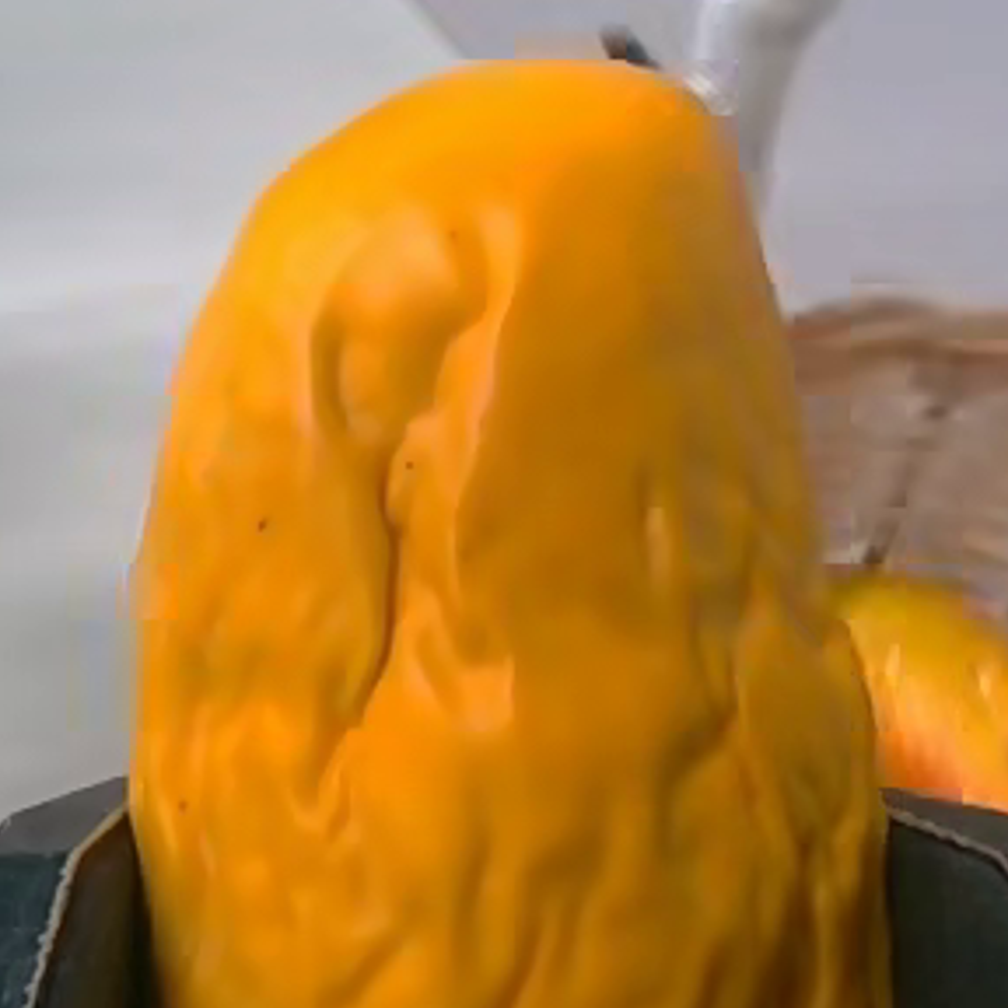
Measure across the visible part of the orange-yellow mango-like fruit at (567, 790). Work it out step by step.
Real span ≈ 4.5 cm
Endpoints: (135, 809), (876, 777)
Apparent span = √((876 - 135)² + (809 - 777)²) = 742 px
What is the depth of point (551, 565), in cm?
7.5
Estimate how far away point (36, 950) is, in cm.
6.9
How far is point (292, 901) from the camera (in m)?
0.075
